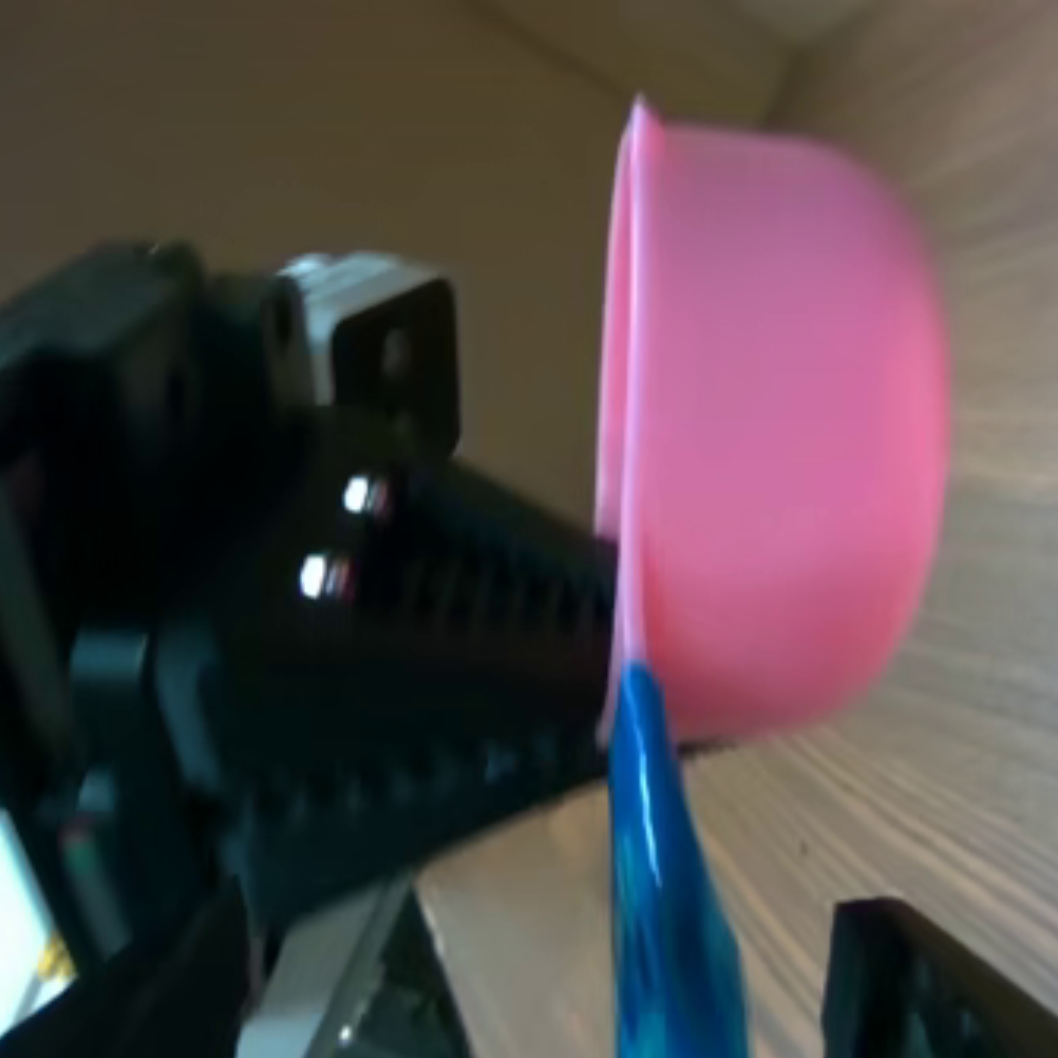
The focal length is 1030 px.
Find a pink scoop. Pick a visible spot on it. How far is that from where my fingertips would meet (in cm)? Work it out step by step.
Where the fingertips would meet: pixel (551, 944), depth ≈ 9.5 cm
Pink scoop: pixel (771, 369), depth ≈ 10.3 cm
Forward = object depth - fingertip depth = 10.3 - 9.5 = 0.8 cm
Right of the fingertips ≈ 2.2 cm
Down from the fingertips ≈ -5.5 cm
Total distance = sqrt(forward^2 + right^2 + down^2) = sqrt(0.8^2 + 2.2^2 + (-5.5)^2) = 6.0 cm
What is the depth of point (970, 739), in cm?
37.9
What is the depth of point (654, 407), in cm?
10.3
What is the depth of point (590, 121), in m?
0.83
